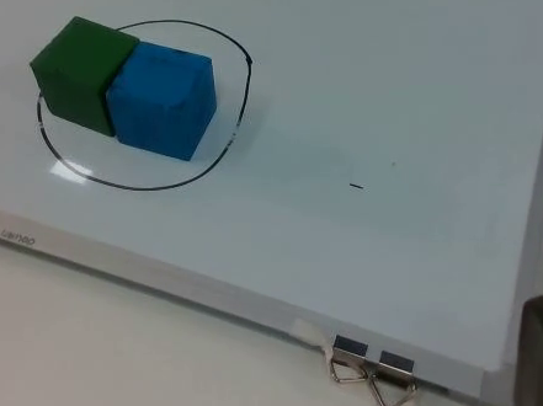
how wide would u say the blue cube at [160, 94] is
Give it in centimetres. around 7.2 cm
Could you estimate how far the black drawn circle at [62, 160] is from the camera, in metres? around 0.487 m
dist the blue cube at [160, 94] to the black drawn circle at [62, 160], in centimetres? around 8.7 cm
